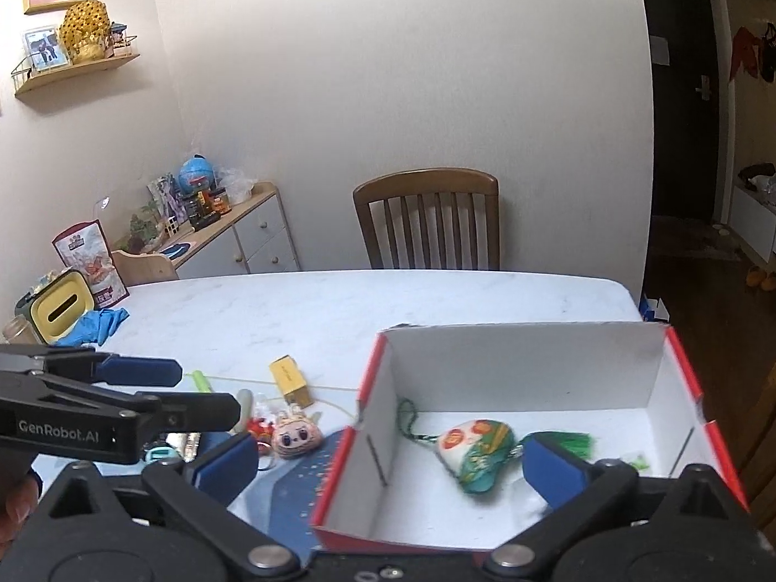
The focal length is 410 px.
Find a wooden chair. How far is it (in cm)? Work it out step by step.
Location: (430, 219)
Endpoints: (358, 219), (499, 219)
Apparent size = 499 - 358 = 141 px
Physical size ≈ 44.2 cm
Depth = focal length × physical size / apparent size = 410 × 44.2 / 141 = 128.5 cm
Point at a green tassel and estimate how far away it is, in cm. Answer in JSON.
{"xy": [477, 454], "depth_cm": 33.6}
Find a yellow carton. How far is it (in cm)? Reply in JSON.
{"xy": [290, 388], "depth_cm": 46.7}
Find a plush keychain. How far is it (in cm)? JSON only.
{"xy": [295, 435], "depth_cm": 41.4}
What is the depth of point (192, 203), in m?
1.20
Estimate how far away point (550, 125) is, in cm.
104.8
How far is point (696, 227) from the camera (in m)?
2.19
